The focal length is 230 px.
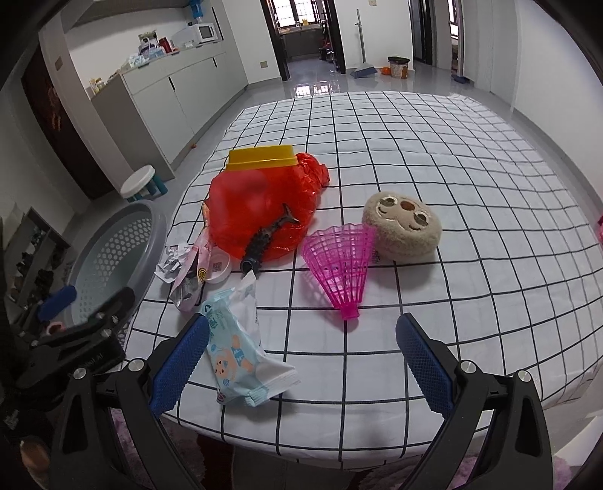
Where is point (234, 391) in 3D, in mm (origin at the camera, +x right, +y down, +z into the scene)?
(-46, 91, 134)

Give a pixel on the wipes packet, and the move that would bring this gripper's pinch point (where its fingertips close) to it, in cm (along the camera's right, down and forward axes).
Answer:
[241,351], offset (-4.1, 2.5, 1.1)

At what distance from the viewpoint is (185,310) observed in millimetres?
190

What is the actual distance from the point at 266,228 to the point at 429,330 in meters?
0.17

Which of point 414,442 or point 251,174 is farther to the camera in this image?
point 251,174

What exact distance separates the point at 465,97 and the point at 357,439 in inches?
31.69

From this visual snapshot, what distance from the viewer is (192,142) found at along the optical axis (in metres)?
1.48

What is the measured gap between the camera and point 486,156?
271 millimetres

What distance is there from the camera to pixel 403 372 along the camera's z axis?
0.15 m

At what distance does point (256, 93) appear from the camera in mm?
2160

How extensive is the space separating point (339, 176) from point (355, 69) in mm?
2973

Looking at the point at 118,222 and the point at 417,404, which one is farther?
the point at 118,222

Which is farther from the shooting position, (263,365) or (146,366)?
(263,365)

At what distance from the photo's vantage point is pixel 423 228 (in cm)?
17.1

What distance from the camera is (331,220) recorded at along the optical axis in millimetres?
243

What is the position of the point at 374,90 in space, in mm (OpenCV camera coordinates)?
(684, -1605, 1729)

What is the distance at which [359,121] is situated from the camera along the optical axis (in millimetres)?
373

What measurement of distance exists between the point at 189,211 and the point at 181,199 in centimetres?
4.2
